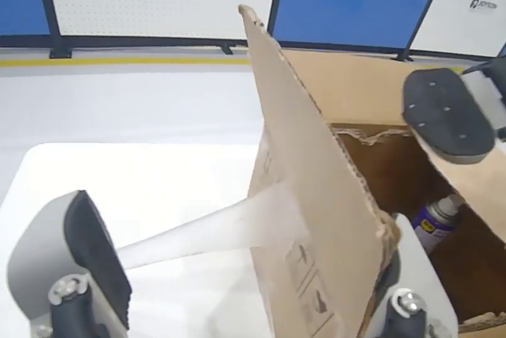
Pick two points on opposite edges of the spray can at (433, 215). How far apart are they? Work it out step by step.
True size: about 4.3 cm
Endpoints: (423, 206), (450, 232)
Apparent size = sqrt((450 - 423)^2 + (232 - 206)^2) = 37 px
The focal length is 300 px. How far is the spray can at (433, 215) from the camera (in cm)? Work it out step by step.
Depth = focal length * true size / apparent size = 300 * 4.3 / 37 = 34.9 cm
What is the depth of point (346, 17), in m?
2.196
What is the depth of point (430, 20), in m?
2.355
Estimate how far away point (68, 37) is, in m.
1.983
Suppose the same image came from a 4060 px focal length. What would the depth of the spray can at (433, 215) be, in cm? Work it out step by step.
Depth = focal length * true size / apparent size = 4060 * 4.3 / 37 = 471.8 cm
